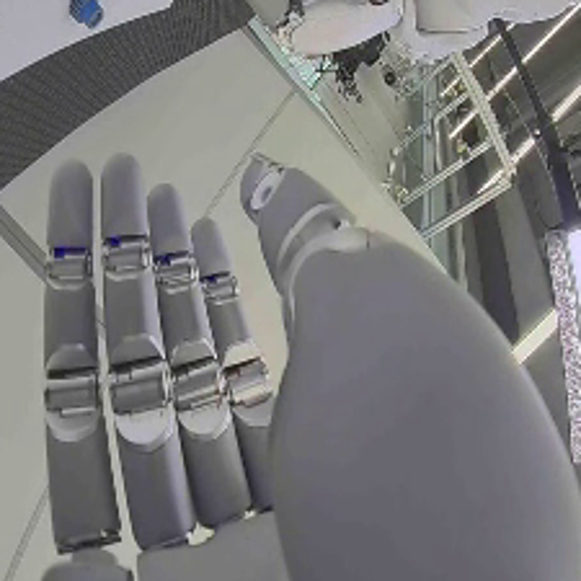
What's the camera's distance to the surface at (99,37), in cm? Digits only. 26.9
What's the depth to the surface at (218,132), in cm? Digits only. 116.4
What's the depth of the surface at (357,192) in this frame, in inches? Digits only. 53.7
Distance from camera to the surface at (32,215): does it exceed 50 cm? yes
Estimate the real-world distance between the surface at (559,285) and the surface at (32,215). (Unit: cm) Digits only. 134.3
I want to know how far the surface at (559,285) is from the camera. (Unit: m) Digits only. 0.539
